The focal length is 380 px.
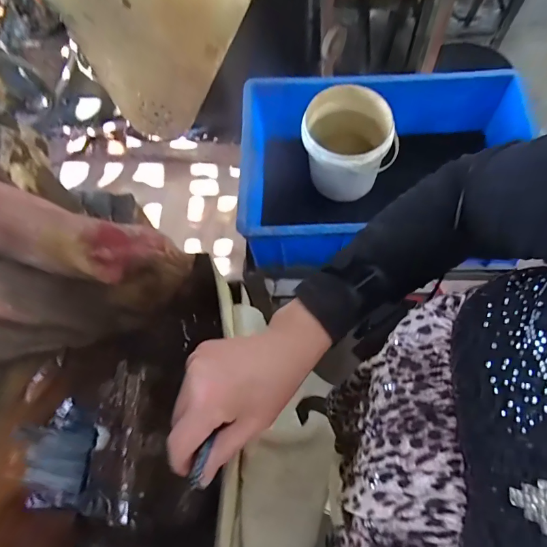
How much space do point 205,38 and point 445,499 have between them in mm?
1224

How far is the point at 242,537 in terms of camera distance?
45.6 cm

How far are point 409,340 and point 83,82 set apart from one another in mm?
1911

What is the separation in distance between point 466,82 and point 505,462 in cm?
74.5

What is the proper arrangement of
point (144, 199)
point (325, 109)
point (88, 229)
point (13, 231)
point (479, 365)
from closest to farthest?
point (479, 365) < point (13, 231) < point (88, 229) < point (325, 109) < point (144, 199)

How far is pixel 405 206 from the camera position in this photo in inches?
13.01

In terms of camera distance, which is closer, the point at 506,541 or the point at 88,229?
the point at 506,541

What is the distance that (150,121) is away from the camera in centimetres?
140.3

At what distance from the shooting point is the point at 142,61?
1.202 m

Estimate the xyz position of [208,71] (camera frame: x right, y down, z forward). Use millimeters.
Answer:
(-188, -609, 1219)

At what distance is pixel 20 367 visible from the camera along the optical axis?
445 millimetres

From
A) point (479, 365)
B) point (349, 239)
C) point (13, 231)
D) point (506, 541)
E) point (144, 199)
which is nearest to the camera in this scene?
point (506, 541)

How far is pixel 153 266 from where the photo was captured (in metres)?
0.515

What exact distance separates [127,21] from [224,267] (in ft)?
2.515

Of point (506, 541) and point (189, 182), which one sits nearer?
point (506, 541)

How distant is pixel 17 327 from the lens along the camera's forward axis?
0.436 m

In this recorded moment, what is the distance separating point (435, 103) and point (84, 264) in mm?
692

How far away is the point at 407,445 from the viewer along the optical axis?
0.206 m

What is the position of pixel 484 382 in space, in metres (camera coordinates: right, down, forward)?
(0.117, 0.061, 0.195)

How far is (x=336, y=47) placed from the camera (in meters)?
1.154

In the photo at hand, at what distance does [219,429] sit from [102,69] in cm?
130.2

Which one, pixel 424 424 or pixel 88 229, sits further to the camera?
pixel 88 229

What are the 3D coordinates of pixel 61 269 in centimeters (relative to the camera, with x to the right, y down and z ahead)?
(-24.7, -0.2, 47.3)
